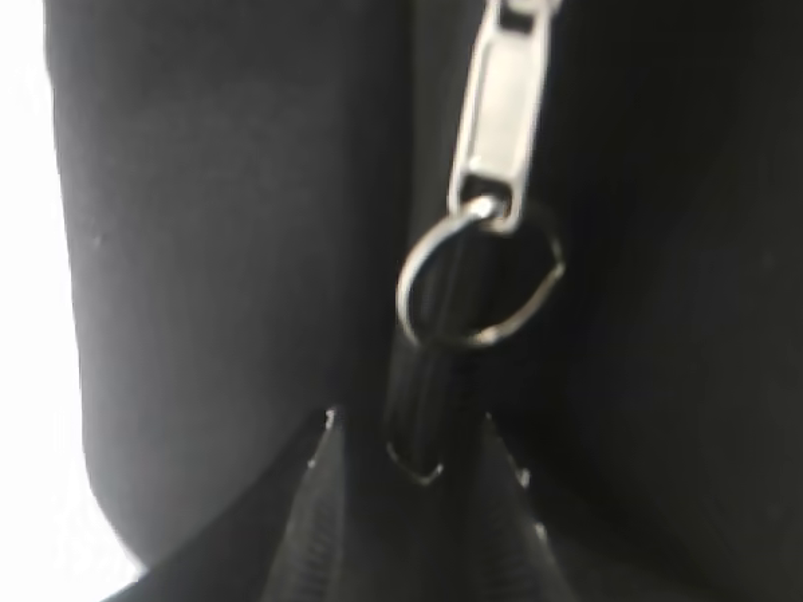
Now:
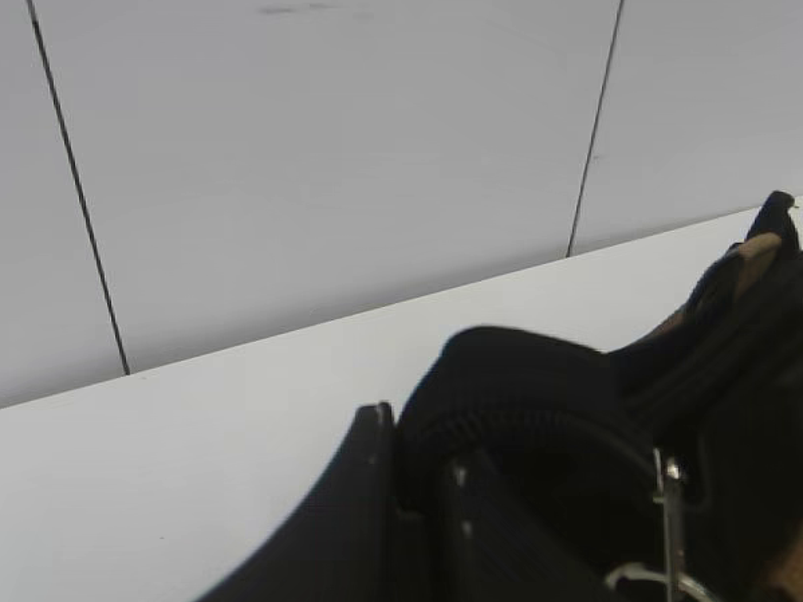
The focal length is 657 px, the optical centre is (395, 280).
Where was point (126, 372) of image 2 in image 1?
out of view
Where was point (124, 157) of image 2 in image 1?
out of view
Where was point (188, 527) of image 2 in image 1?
out of view
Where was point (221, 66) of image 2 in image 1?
out of view
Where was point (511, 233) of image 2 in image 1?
out of view
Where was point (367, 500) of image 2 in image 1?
on the gripper
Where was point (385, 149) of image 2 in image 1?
out of view
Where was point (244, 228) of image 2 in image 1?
out of view
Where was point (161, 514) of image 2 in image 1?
out of view
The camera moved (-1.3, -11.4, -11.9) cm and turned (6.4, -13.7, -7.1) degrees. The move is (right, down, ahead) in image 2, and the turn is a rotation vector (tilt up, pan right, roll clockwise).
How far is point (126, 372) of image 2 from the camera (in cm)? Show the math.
In image 1: out of view, so can't triangulate
Estimated depth ≈ 47.1 cm
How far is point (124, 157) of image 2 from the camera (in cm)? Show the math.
In image 1: out of view, so can't triangulate
Estimated depth ≈ 39.5 cm
